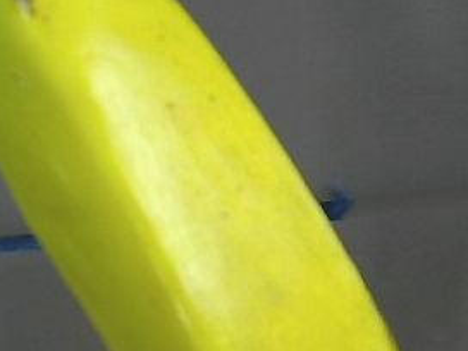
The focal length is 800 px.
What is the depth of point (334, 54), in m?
0.416
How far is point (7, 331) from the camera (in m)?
0.494
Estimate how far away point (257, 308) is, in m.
0.103
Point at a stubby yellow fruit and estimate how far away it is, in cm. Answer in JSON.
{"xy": [147, 172], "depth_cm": 10.0}
